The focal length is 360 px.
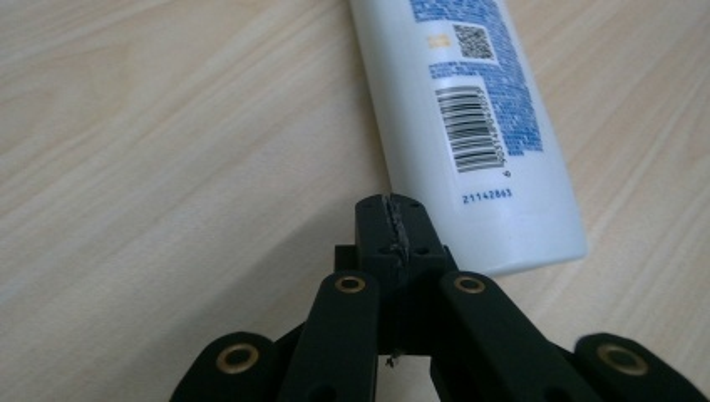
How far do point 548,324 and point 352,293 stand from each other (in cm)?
9.4

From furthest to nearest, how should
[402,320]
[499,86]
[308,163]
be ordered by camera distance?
[308,163]
[499,86]
[402,320]

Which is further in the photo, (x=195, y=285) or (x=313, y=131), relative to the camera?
(x=313, y=131)

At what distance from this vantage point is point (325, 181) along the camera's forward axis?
13.1 centimetres

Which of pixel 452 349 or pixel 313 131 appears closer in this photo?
pixel 452 349

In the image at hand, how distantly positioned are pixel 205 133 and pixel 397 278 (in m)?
0.092

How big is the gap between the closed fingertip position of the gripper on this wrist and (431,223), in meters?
0.029

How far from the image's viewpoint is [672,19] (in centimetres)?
18.1

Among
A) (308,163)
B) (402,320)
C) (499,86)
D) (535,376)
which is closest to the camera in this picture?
(535,376)

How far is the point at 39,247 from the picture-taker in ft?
0.368

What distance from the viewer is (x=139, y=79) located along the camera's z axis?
5.23 inches

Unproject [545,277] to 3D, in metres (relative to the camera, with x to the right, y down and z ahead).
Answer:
(0.070, 0.028, 0.133)

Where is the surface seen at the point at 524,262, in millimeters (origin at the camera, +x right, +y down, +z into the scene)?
(48, 17, 103)

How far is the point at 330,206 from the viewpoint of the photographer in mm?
129

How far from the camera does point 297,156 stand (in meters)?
0.133

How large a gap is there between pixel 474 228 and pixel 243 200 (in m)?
0.076

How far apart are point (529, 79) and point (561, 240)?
52 mm

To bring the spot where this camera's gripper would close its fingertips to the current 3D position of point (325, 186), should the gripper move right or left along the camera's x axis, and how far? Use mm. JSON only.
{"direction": "left", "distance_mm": 20}

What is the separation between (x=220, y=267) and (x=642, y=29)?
8.68 inches

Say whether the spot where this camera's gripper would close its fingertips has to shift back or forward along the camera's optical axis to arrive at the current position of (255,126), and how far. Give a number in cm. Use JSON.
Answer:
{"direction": "forward", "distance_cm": 2.0}

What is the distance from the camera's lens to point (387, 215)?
9.1 cm

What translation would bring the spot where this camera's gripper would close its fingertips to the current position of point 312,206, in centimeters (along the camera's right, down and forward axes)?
(-2.5, -0.5, 1.5)

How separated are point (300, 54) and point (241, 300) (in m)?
0.096

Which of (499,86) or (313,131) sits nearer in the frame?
(499,86)

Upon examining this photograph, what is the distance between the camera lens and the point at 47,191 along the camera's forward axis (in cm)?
11.7

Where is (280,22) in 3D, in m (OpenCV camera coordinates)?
(-0.031, -0.073, 0.149)

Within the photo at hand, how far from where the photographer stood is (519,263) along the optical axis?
103mm
